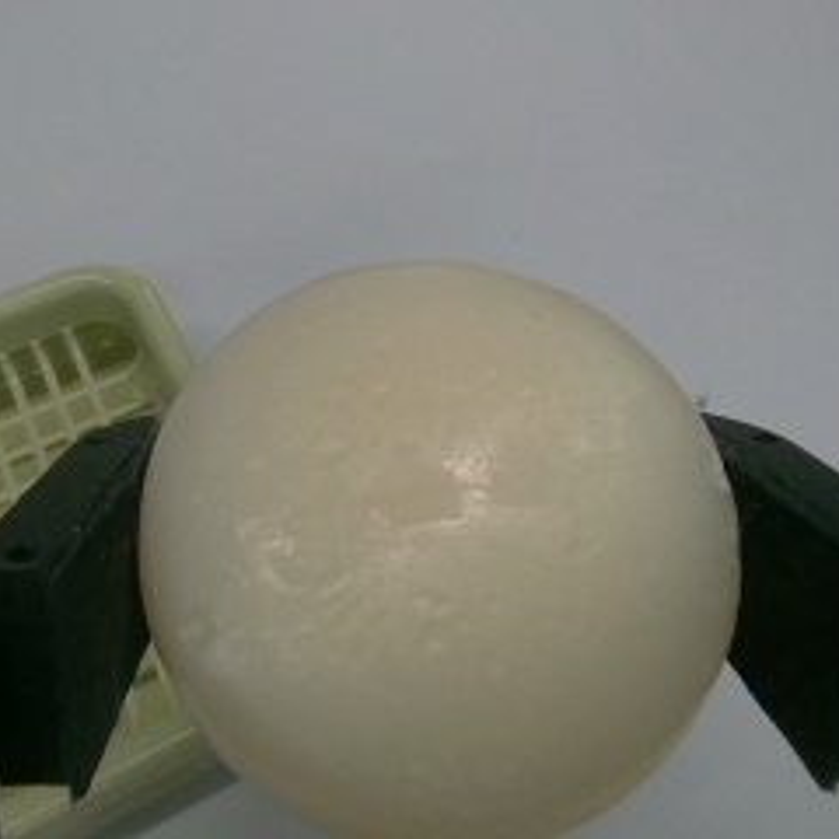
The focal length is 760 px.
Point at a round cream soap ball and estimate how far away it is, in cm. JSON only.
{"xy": [442, 533], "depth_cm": 6.9}
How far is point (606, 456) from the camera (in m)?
0.073
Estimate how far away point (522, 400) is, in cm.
7.4
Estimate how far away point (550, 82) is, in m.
0.278
